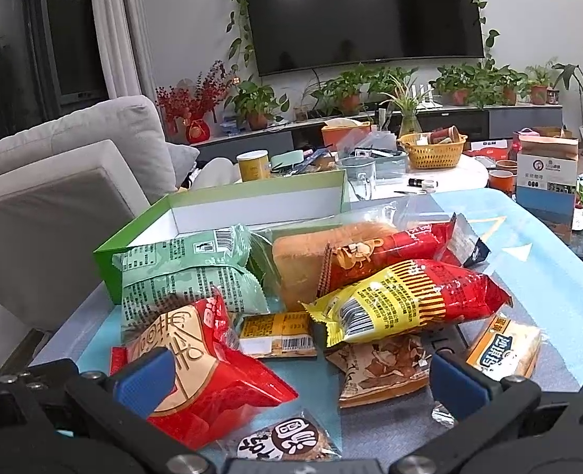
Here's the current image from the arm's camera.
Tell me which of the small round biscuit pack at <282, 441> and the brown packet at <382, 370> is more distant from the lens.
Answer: The brown packet.
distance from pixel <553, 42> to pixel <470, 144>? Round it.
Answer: About 127 cm.
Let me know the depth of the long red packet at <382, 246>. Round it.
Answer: About 28 cm.
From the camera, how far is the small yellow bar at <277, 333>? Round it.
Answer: About 30 cm.
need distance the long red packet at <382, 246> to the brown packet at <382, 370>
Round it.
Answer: About 9 cm.
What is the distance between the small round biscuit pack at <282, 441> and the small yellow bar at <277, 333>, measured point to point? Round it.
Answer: About 12 cm.
